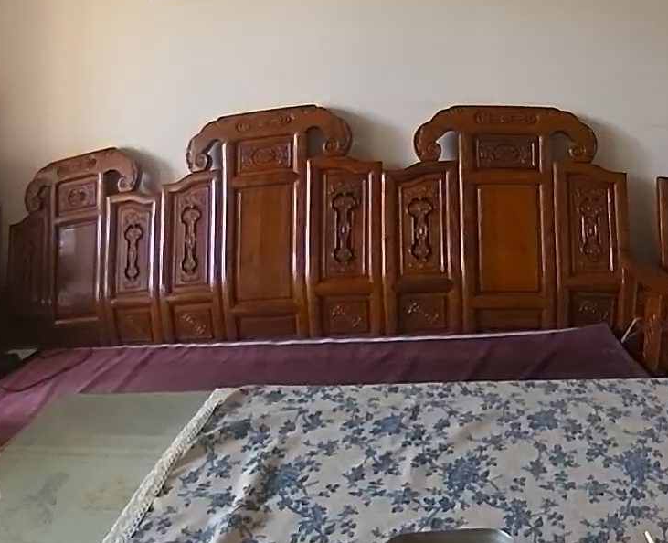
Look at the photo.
the spot at pixel column 242, row 181 to the spot at pixel column 52, row 155 straight line (inches): 32
range to the spot at pixel column 227, row 426 (inches): 33
blue floral tablecloth position in the image: column 477, row 468
